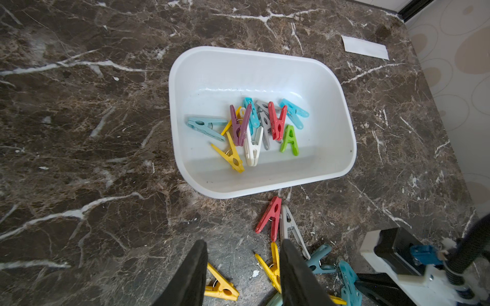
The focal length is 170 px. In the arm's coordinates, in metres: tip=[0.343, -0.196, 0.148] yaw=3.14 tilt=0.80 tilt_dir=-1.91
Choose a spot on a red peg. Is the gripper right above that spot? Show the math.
Red peg: at (273, 213)
Where the gripper would land: (207, 224)
Offset right in the picture ≈ 0.088 m
Offset up in the picture ≈ 0.013 m
Picture right, in the arm's axes = (cos(yaw), sin(yaw)) = (cos(3.14), sin(3.14)) = (-1.000, 0.002)
Picture up, in the arm's axes = (-sin(yaw), cos(yaw)) = (-0.002, -1.000)
Move = offset right × picture right + offset up × picture up = 0.088 × (-1.000, 0.002) + 0.013 × (-0.002, -1.000) = (-0.088, -0.013) m
Target = tip + move = (0.343, -0.196) + (-0.088, -0.013) = (0.255, -0.209) m
Distance to move = √((-0.088)² + (-0.013)²) = 0.089 m
Lined up (within 0.02 m)? 0.089 ≥ 0.02, so no
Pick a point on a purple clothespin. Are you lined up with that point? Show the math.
Purple clothespin: at (239, 128)
Where the gripper would land: (207, 224)
Offset right in the picture ≈ 0.032 m
Offset up in the picture ≈ 0.117 m
Picture right, in the arm's axes = (cos(yaw), sin(yaw)) = (cos(3.14), sin(3.14)) = (-1.000, 0.002)
Picture up, in the arm's axes = (-sin(yaw), cos(yaw)) = (-0.002, -1.000)
Move = offset right × picture right + offset up × picture up = 0.032 × (-1.000, 0.002) + 0.117 × (-0.002, -1.000) = (-0.032, -0.117) m
Target = tip + move = (0.343, -0.196) + (-0.032, -0.117) = (0.311, -0.313) m
Distance to move = √((-0.032)² + (-0.117)²) = 0.121 m
Lined up (within 0.02 m)? 0.121 ≥ 0.02, so no
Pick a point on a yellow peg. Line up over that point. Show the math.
Yellow peg: at (223, 290)
Where the gripper would land: (207, 224)
Offset right in the picture ≈ 0.022 m
Offset up in the picture ≈ -0.069 m
Picture right, in the arm's axes = (cos(yaw), sin(yaw)) = (cos(3.14), sin(3.14)) = (-1.000, 0.002)
Picture up, in the arm's axes = (-sin(yaw), cos(yaw)) = (-0.002, -1.000)
Move = offset right × picture right + offset up × picture up = 0.022 × (-1.000, 0.002) + (-0.069) × (-0.002, -1.000) = (-0.022, 0.069) m
Target = tip + move = (0.343, -0.196) + (-0.022, 0.069) = (0.321, -0.127) m
Distance to move = √((-0.022)² + 0.069²) = 0.072 m
Lined up already (within 0.02 m)? 0.072 ≥ 0.02, so no
